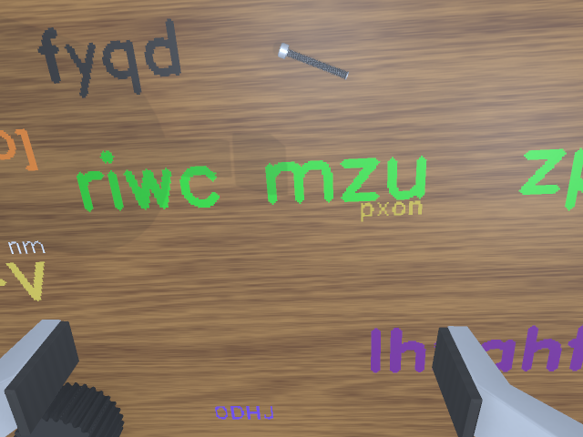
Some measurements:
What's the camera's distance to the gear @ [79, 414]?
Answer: 19.3 cm
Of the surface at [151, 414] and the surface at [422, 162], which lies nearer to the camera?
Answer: the surface at [422, 162]
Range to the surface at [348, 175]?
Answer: 16.0 cm
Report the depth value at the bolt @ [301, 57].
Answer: 14.2 cm
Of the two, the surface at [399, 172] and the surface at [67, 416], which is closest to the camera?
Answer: the surface at [399, 172]
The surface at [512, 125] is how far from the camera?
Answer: 15.0 cm
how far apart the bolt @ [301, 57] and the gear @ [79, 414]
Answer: 18.1 cm
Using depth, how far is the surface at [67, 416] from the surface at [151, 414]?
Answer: 3.8 cm
